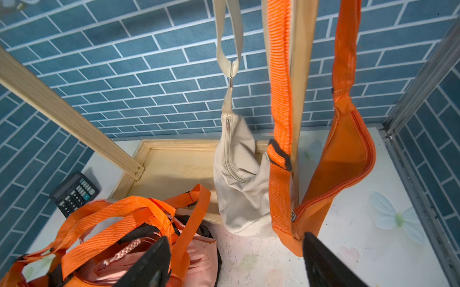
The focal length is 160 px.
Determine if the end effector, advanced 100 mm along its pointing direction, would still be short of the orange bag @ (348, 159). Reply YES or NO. YES
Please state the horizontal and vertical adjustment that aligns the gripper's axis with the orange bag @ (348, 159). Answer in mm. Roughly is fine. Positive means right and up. (+214, -63)
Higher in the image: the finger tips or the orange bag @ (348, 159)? the orange bag @ (348, 159)
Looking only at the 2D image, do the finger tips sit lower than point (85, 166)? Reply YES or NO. YES
